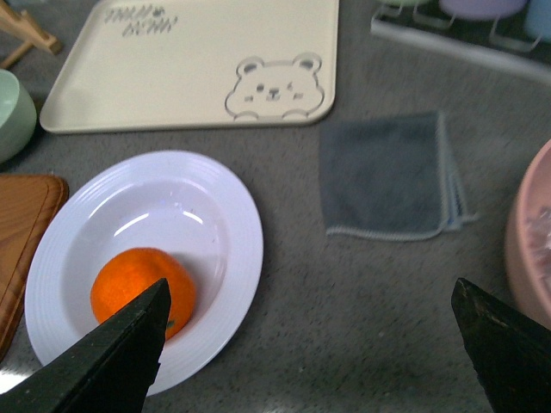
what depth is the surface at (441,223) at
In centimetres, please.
28.5 cm

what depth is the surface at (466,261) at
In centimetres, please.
27.6 cm

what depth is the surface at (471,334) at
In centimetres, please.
9.2 cm

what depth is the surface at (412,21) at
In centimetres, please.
39.8 cm

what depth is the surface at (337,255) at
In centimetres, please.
29.8 cm

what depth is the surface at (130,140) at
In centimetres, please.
41.1 cm

